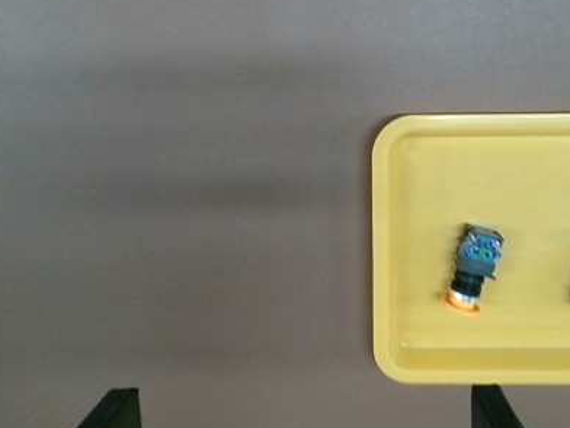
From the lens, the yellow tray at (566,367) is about 53.1 centimetres away.
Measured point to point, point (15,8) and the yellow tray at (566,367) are 61.6 centimetres apart.
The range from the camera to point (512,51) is 46.8 centimetres.
